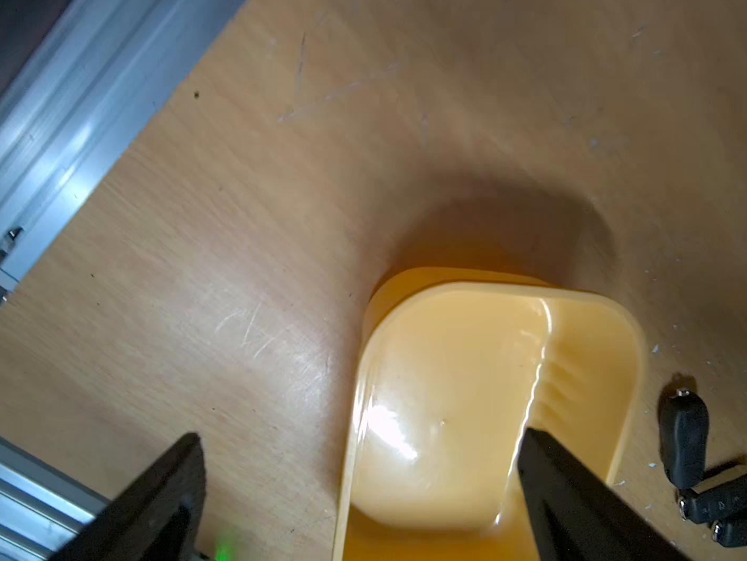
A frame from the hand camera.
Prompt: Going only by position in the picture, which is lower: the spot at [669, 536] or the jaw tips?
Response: The spot at [669, 536].

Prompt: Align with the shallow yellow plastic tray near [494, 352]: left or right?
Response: Right.

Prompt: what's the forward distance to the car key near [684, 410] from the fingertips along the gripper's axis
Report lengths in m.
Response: 0.134m.

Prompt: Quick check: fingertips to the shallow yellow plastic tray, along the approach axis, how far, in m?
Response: 0.142m.

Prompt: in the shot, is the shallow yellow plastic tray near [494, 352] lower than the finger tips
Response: No.

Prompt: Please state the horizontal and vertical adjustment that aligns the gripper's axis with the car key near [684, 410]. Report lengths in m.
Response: Right by 0.260m, down by 0.147m.

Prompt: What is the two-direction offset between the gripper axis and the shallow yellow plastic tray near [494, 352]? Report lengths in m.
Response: Right by 0.103m, down by 0.098m.

